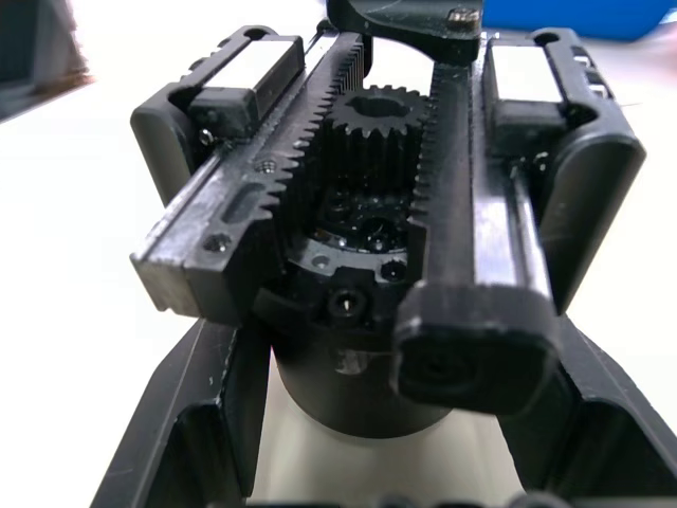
The actual distance between the spot at (383, 90) and the spot at (408, 169) is close to 1.5 cm.
The spot at (351, 357) sits 6.3 cm from the camera.
The image puts the spot at (556, 431) at a depth of 6.2 cm.
As far as I can tell, the spot at (383, 90) is 7.1 cm from the camera.
Along the camera's viewing axis, the spot at (334, 102) is 6.7 cm out.
Measured point to point, the spot at (253, 427) and the spot at (334, 102) are 5.6 cm apart.
The spot at (571, 339) has a depth from the camera of 6.9 cm.
